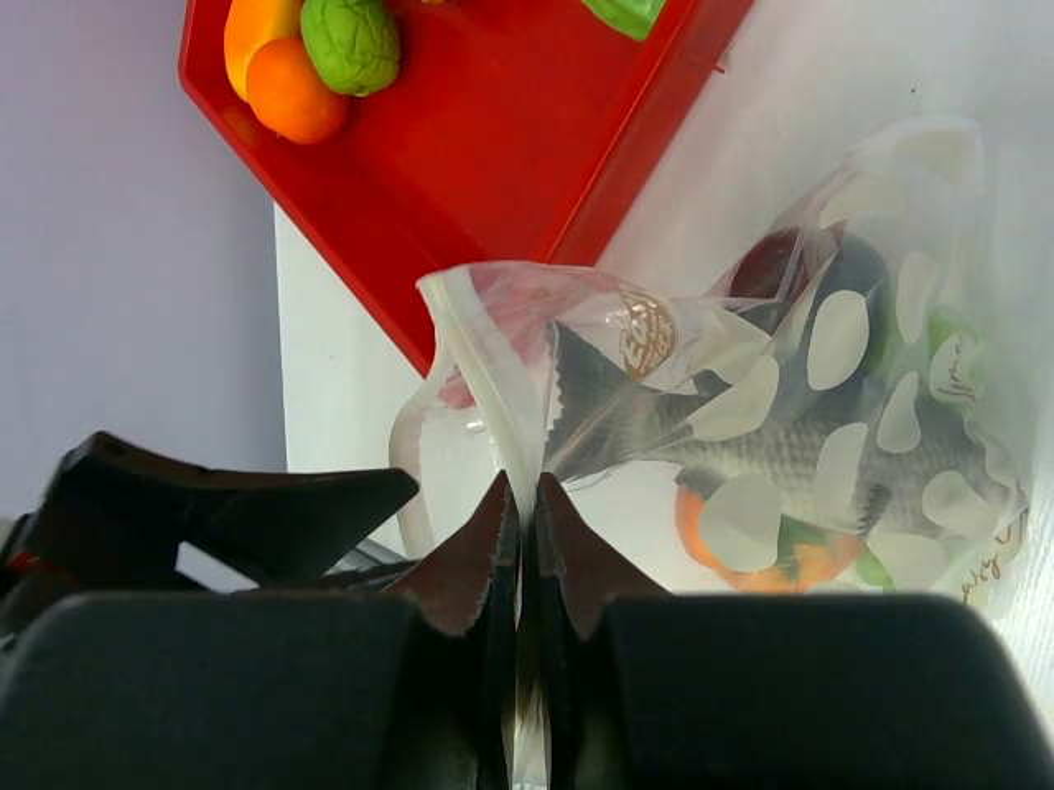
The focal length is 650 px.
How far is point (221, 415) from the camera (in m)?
0.691
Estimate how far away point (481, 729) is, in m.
0.060
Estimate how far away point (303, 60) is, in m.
0.473
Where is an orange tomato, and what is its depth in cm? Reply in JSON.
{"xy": [290, 99], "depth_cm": 48.0}
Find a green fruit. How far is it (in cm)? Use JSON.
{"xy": [349, 33], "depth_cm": 43.5}
